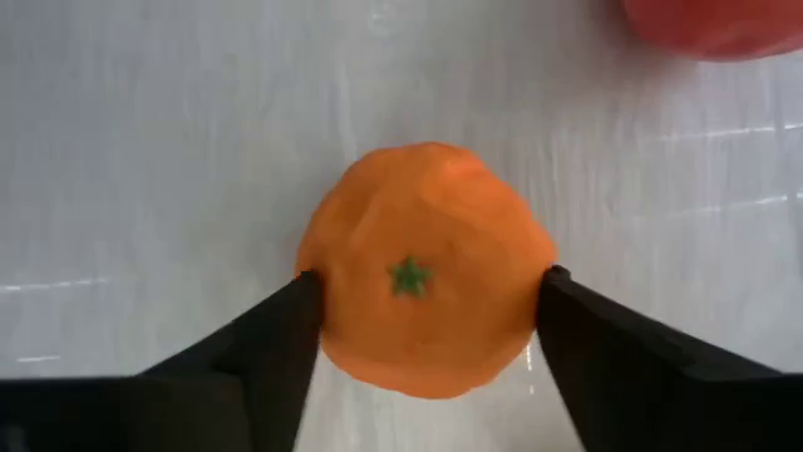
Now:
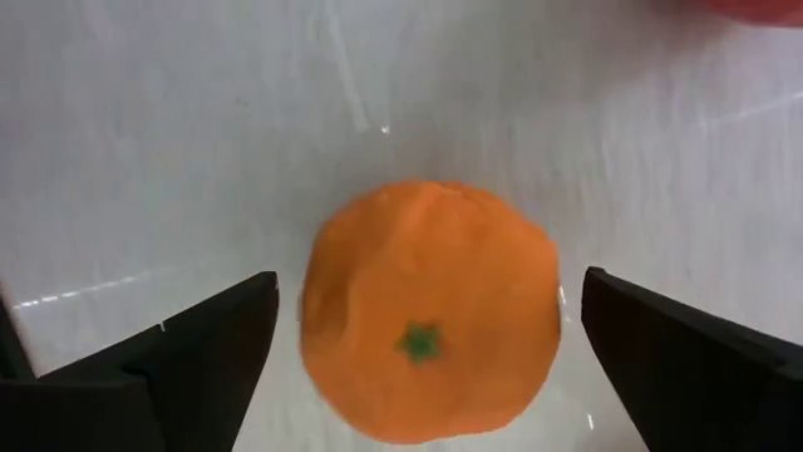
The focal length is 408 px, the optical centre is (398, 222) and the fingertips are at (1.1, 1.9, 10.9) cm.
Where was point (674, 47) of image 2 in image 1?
[621, 75]
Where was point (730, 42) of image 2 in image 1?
[668, 76]
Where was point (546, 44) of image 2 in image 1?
[516, 55]
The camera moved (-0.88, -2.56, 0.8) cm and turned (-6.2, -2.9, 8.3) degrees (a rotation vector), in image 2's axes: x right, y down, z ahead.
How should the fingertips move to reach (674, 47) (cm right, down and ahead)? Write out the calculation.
In image 1: (621, 75)
Lens distortion: small
Corrected for the turn = (621, 75) rotated by (6.2, 2.9, -8.3) degrees = (632, -18)
Shift in y = -18 - 47 = -65 px
Pixels from centre = -18 - 222 = -240 px
Depth = (focal length * move down - pixels from centre * move ahead) / shift = (408 * (-2.56) - (-240) * 0.8) / (-65) = (-1044.48 - (-192)) / (-65) = -852.48 / (-65) = 13.1 cm
Right of the camera: about 9.0 cm
Down from the camera: about -5.7 cm
Offset = (right, down, depth) - fingertips = (9.0, -5.7, 13.1) - (1.1, 1.9, 10.9) = (7.9, -7.6, 2.2) cm
If I closed now, would that point be between the fingertips? no
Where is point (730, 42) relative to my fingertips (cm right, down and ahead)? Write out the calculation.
In image 1: (668, 76)
Lens distortion: small
Corrected for the turn = (668, 76) rotated by (6.2, 2.9, -8.3) degrees = (684, -26)
Shift in y = -26 - 42 = -68 px
Pixels from centre = -26 - 222 = -248 px
Depth = (focal length * move down - pixels from centre * move ahead) / shift = (408 * (-2.56) - (-248) * 0.8) / (-68) = (-1044.48 - (-198.4)) / (-68) = -846.08 / (-68) = 12.4 cm
Right of the camera: about 10.3 cm
Down from the camera: about -5.6 cm
Offset = (right, down, depth) - fingertips = (10.3, -5.6, 12.4) - (1.1, 1.9, 10.9) = (9.2, -7.5, 1.5) cm
If I closed now, would that point be between the fingertips? no
